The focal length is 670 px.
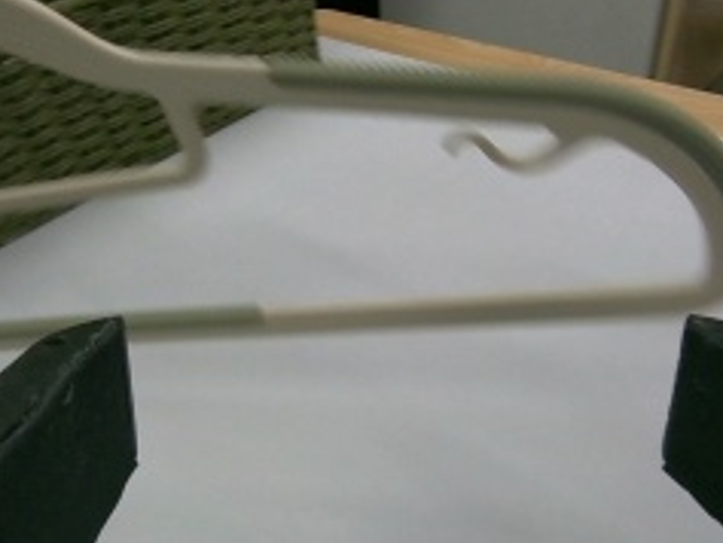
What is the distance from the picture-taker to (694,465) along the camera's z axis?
93 millimetres

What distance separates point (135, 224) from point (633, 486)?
0.316 meters

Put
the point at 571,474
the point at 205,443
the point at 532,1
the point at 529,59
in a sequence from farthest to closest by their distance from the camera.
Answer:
the point at 532,1 > the point at 529,59 > the point at 205,443 > the point at 571,474

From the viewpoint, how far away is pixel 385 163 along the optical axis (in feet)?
1.448

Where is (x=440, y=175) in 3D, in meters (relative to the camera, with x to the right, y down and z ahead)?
(0.049, -0.060, 0.421)

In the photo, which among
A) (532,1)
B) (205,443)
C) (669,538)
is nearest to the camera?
(669,538)

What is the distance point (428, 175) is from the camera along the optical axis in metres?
0.423

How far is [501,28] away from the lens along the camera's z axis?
5.610ft

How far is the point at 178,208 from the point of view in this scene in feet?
1.390

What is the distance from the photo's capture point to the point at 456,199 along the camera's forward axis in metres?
0.400

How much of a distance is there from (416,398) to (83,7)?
30.4 centimetres

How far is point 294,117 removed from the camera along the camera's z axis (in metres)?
0.504

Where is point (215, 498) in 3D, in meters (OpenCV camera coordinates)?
(-0.058, 0.090, 0.257)

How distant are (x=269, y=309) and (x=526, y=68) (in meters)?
0.356

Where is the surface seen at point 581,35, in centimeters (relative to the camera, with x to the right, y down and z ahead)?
(50.4, -54.3, 157.0)

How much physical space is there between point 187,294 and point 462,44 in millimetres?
384

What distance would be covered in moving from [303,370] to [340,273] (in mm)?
71

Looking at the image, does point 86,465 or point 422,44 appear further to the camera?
point 422,44

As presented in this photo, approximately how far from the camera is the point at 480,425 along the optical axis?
0.896 feet

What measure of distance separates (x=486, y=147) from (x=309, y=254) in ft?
0.439

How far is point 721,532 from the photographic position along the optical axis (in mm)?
229

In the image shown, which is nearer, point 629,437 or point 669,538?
point 669,538
